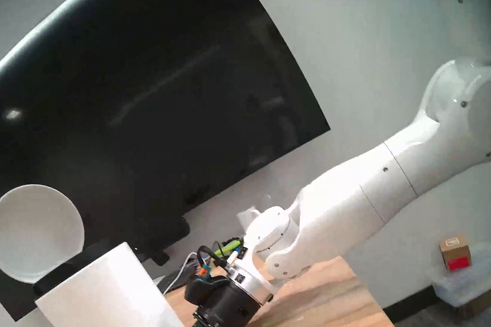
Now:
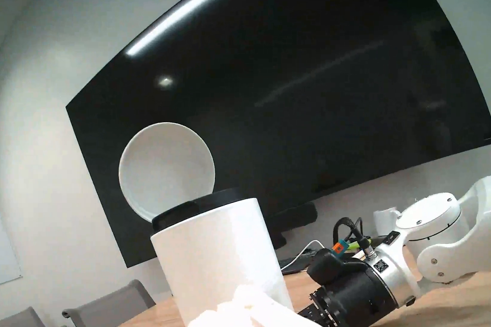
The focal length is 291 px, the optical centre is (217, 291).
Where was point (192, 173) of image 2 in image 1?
[62, 230]
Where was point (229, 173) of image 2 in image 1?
[100, 202]
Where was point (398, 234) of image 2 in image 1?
[246, 249]
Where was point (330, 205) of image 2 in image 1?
[201, 214]
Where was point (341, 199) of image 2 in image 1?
[209, 207]
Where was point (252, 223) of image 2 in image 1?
[129, 267]
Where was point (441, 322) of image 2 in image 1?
[299, 306]
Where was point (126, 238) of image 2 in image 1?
[5, 290]
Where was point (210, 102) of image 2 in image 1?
[63, 139]
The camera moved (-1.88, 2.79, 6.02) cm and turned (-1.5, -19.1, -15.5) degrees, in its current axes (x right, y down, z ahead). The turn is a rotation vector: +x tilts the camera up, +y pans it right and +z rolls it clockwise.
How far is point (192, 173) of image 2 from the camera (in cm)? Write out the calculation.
In image 1: (62, 230)
Lens distortion: too large to triangulate
Depth by eye ≈ 52.2 cm
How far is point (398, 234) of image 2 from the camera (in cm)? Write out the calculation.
In image 1: (246, 249)
Lens distortion: too large to triangulate
Depth by eye ≈ 32.7 cm
